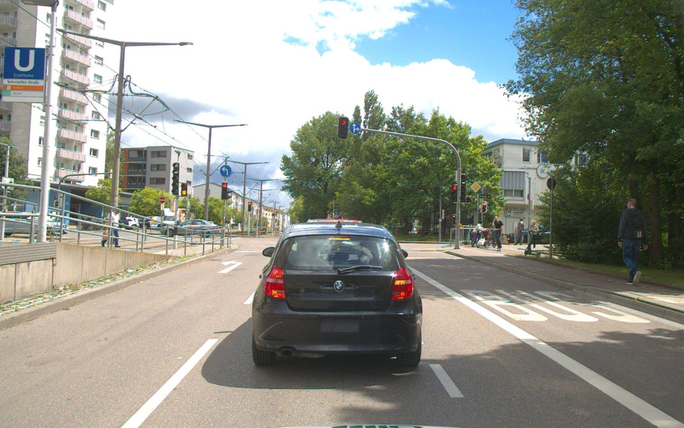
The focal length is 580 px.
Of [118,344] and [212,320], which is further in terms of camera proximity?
[212,320]

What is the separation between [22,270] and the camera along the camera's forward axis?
8.97 metres

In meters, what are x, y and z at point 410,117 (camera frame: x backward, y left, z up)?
(-69.37, -8.22, 11.03)

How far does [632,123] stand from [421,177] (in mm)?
45077

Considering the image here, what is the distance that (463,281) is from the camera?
1451 centimetres

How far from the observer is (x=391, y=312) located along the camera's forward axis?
5.36 m

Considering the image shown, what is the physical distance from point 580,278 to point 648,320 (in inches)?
212

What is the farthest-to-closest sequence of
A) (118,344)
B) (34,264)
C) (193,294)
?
(193,294) → (34,264) → (118,344)

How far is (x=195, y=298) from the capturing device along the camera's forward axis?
10.7m

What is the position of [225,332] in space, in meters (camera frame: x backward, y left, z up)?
(-7.53, 1.52, -1.46)

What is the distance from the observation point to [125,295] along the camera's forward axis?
10.9m

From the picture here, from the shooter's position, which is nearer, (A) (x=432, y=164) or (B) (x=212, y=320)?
(B) (x=212, y=320)

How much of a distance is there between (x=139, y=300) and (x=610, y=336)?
7.59 m

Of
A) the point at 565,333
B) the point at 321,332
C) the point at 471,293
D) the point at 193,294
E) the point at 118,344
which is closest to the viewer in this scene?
the point at 321,332

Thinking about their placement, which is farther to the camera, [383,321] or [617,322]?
[617,322]

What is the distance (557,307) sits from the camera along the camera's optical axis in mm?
10293

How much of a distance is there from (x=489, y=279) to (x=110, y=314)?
947 cm

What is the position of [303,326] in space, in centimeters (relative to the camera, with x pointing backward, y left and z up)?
(-520, 34, -96)

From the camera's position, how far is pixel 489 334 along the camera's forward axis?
7634 mm

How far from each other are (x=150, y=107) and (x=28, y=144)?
2375 inches

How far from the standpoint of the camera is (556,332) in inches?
310

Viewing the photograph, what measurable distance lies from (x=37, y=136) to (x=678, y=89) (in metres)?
81.2

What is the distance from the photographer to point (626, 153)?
16631 mm
